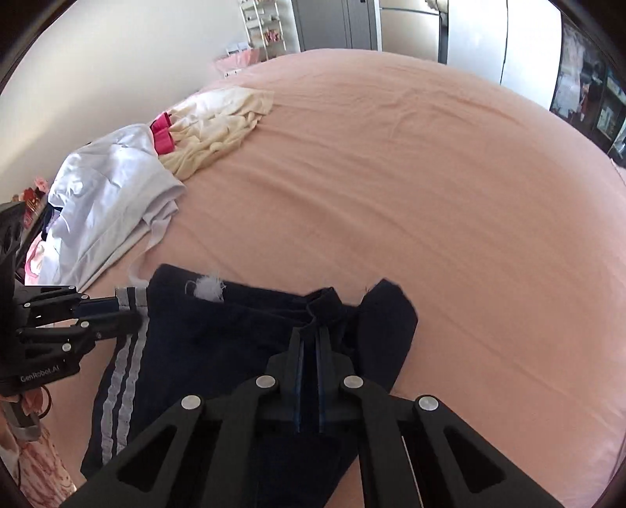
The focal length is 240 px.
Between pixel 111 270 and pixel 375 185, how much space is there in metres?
0.286

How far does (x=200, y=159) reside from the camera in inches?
10.25

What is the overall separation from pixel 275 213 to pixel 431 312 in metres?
0.147

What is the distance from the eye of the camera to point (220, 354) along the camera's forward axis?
13.3cm

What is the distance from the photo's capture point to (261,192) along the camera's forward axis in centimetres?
22.5

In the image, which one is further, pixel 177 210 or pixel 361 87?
pixel 361 87

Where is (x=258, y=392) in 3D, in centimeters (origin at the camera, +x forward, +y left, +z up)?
(7.0, 1.8, -4.0)

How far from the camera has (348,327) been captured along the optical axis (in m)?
0.127

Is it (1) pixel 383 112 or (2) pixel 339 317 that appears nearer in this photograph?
(2) pixel 339 317

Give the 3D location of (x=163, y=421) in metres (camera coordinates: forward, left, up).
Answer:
(0.053, 0.046, -0.046)

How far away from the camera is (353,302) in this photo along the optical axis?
0.153 meters

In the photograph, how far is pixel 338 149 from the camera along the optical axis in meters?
0.250

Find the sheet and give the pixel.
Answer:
(430,195)

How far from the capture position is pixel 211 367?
12.9 cm

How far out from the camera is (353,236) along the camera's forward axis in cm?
18.2

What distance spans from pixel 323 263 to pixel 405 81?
1.711ft

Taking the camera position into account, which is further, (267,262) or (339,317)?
(267,262)

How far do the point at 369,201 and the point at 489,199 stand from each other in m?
0.129
